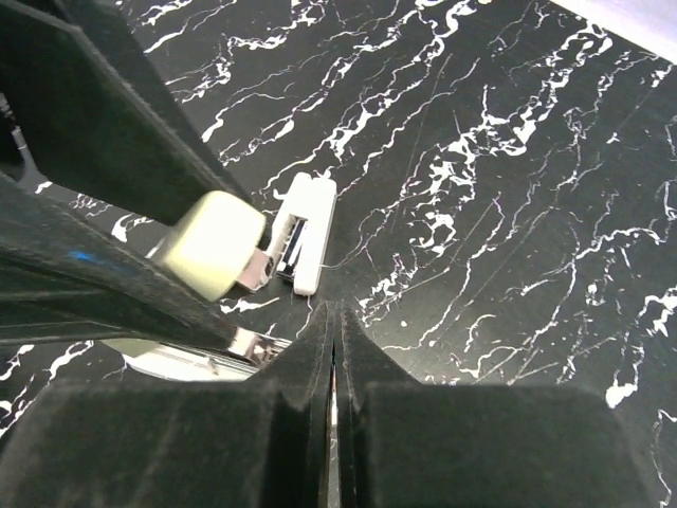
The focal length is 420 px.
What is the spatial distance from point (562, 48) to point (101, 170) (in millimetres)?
502

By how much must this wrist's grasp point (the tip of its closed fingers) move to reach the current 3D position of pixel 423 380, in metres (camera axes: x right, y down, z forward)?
(0.067, 0.075, 0.173)

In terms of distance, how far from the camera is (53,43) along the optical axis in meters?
0.089

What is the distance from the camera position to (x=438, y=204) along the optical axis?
38.1cm

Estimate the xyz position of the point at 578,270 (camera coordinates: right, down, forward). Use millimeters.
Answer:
(205, 10, 352)

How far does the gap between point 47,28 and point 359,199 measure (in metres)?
0.310

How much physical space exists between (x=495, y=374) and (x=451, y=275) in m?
0.086

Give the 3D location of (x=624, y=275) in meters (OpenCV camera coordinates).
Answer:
(0.243, 0.015, 0.349)

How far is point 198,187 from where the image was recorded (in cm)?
11.7

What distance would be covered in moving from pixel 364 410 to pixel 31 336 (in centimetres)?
10.7

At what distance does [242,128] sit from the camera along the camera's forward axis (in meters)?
0.422

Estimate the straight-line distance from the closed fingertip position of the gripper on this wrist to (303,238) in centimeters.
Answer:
19.9

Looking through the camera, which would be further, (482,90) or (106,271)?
(482,90)

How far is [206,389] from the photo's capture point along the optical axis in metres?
0.034

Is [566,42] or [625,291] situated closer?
[625,291]

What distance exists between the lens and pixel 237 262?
0.340ft

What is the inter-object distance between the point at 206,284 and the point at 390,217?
0.289 meters

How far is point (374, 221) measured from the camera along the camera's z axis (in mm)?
376

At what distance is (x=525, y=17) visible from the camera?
0.472 metres

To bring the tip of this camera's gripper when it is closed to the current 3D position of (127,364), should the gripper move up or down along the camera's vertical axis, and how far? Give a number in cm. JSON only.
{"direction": "down", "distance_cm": 6.6}

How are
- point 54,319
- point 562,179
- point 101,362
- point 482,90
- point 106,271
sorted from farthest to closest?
point 482,90 → point 562,179 → point 101,362 → point 54,319 → point 106,271

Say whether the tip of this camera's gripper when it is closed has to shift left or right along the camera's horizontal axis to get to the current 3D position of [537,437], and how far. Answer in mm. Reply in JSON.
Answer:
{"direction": "right", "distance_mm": 16}

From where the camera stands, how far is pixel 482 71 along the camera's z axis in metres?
0.442

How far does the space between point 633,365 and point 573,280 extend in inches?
3.04

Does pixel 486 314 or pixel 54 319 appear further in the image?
pixel 486 314

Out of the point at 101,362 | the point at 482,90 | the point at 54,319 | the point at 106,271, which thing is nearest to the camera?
the point at 106,271

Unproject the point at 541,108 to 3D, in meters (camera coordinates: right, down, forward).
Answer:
(0.207, -0.153, 0.421)
